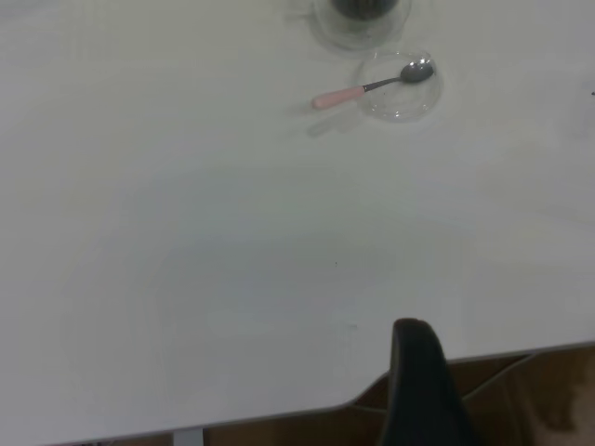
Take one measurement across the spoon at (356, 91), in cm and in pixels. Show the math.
True span: about 13.2 cm
Opposite edges: (312, 106), (432, 67)
Apparent span = sqrt((432 - 312)^2 + (106 - 67)^2) = 126 px
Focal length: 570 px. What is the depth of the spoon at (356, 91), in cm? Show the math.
Depth = focal length * true span / apparent span = 570 * 13.2 / 126 = 59.7 cm
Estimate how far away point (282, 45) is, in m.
0.611
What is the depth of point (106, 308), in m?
0.489
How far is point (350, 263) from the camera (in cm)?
50.1
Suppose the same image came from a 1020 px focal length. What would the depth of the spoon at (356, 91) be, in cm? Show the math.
Depth = focal length * true span / apparent span = 1020 * 13.2 / 126 = 106.9 cm
